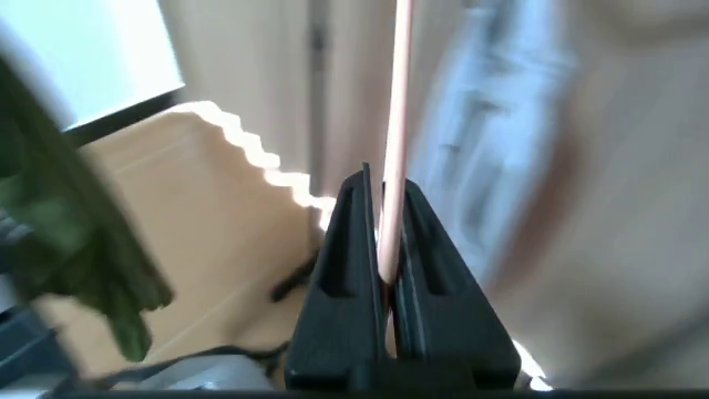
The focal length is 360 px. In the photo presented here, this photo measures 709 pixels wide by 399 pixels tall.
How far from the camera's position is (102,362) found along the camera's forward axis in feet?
3.206

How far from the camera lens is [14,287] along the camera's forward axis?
0.369 meters

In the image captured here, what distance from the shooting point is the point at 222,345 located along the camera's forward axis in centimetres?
103.4

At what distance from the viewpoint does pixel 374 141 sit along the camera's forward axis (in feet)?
3.153

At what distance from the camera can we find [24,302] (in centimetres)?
36.3

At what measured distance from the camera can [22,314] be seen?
1.161 feet
